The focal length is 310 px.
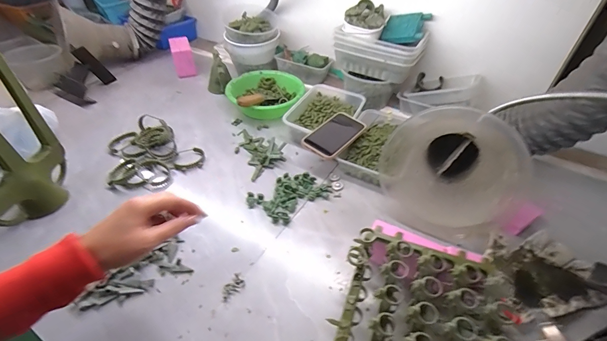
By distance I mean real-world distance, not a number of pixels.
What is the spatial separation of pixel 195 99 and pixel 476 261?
77.3 centimetres

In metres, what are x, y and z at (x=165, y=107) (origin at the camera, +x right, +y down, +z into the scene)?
(-0.386, -0.176, 0.879)

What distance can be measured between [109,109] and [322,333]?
31.78 inches

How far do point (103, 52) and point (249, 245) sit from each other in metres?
0.80

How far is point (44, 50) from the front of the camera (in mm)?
939

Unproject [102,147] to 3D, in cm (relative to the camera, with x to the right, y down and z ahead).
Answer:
(-45.5, -5.1, 71.2)

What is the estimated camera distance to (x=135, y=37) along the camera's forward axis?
914 mm

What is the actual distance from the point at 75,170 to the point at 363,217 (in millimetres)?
614

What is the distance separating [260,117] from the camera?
0.80 meters

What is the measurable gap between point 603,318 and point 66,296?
0.70 m

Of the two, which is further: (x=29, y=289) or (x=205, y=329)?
(x=205, y=329)

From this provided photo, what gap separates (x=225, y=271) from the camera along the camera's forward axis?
500mm

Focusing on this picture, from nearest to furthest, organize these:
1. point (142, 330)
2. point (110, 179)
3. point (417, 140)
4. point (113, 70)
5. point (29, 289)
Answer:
point (29, 289)
point (142, 330)
point (417, 140)
point (110, 179)
point (113, 70)

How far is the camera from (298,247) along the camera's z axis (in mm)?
540

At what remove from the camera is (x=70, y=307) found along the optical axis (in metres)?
0.45

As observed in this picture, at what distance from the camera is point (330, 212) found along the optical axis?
0.60 metres

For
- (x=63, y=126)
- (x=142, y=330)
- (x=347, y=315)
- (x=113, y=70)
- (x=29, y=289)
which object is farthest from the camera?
(x=113, y=70)

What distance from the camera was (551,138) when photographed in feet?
1.89

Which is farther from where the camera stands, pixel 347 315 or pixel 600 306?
pixel 600 306

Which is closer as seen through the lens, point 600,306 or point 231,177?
point 600,306

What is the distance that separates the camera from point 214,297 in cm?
47.1

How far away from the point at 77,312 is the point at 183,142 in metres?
0.39

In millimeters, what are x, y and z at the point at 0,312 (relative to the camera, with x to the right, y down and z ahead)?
(-293, 137, 304)
